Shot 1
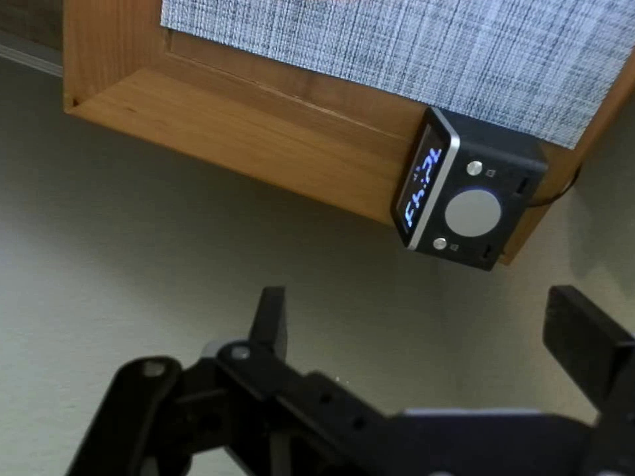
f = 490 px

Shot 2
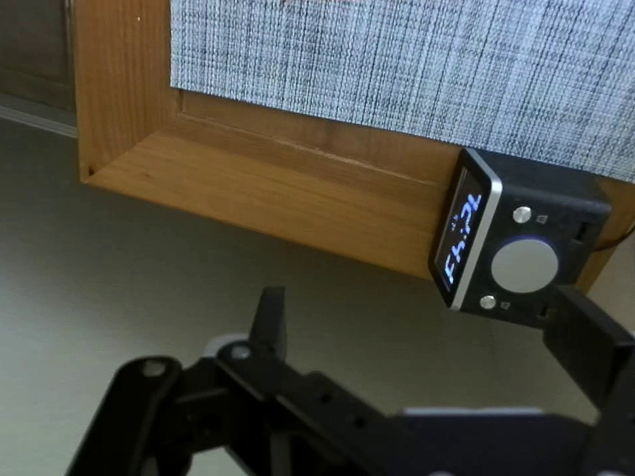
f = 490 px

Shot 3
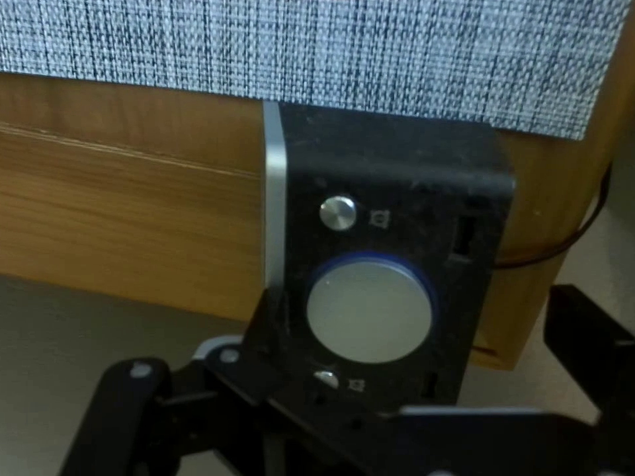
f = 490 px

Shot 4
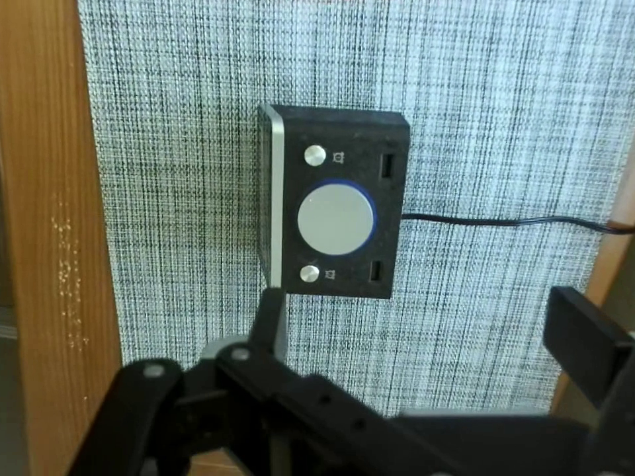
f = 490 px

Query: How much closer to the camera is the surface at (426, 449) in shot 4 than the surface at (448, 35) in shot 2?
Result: 22 centimetres
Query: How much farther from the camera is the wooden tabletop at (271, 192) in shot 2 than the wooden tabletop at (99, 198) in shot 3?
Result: 16 centimetres
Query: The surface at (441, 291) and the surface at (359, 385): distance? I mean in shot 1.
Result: 23 centimetres
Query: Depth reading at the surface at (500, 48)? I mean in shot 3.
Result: 17 centimetres
